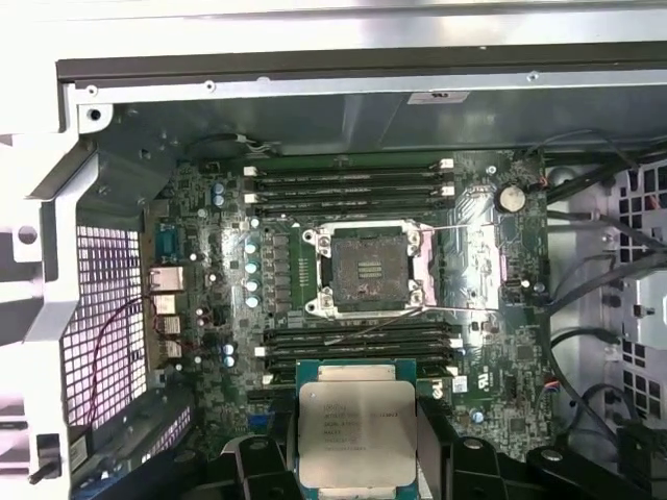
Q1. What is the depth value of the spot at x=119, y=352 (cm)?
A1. 25.1 cm

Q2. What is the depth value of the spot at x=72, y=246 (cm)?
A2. 18.9 cm

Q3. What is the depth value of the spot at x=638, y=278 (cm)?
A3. 24.9 cm

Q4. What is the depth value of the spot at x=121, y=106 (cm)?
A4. 17.9 cm

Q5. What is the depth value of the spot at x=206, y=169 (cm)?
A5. 32.3 cm

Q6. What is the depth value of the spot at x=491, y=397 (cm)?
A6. 32.9 cm

